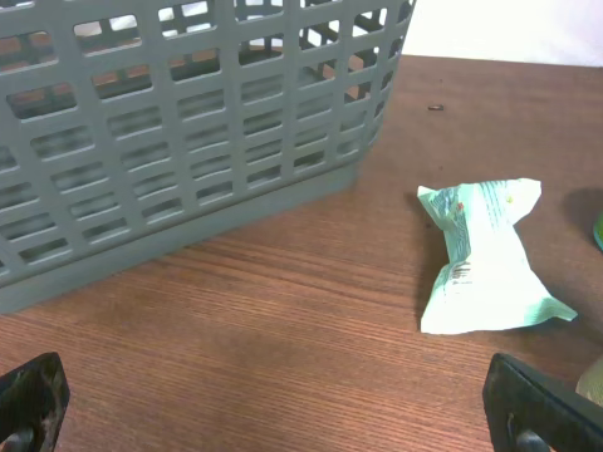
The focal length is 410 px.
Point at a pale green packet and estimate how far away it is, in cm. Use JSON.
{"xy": [490, 295], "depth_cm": 23.4}
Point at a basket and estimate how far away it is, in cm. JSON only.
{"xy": [27, 150], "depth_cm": 19.4}
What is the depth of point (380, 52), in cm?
25.8
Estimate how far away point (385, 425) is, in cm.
21.5
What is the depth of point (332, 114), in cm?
27.9
